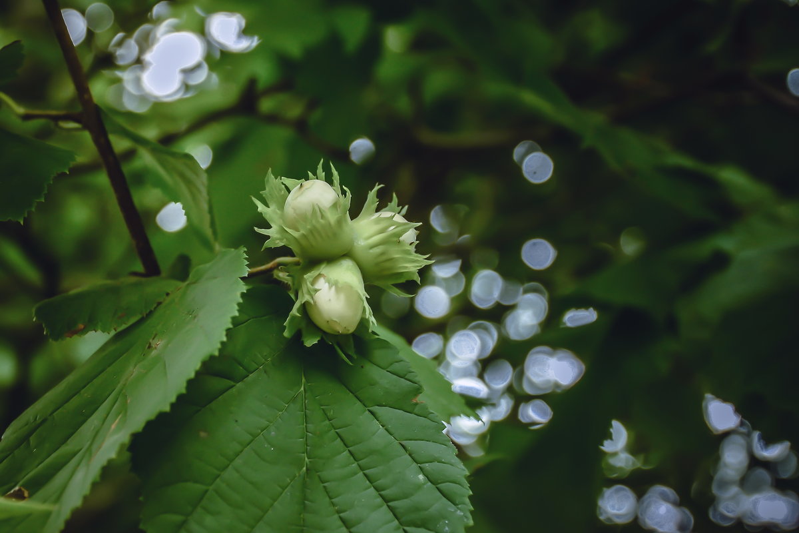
1. distance the serrated green leaf at (102,306) and the thin twig at (271,266)
About 0.049 meters.
2. Estimate the real-world distance between the surface at (55,406) and the surface at (324,296).
About 0.081 meters.
3. In the actual world, the surface at (309,210) is how far from the surface at (401,431)?
About 0.063 meters.
4. Please tell me the depth of the thin twig at (271,266) as seen from the camera.
About 0.227 meters.
5. Tell me the distance between the camera and the serrated green leaf at (102,306).
About 0.224 meters.
6. How far is the surface at (309,210) from me, looking through this camera?
About 0.211 meters.
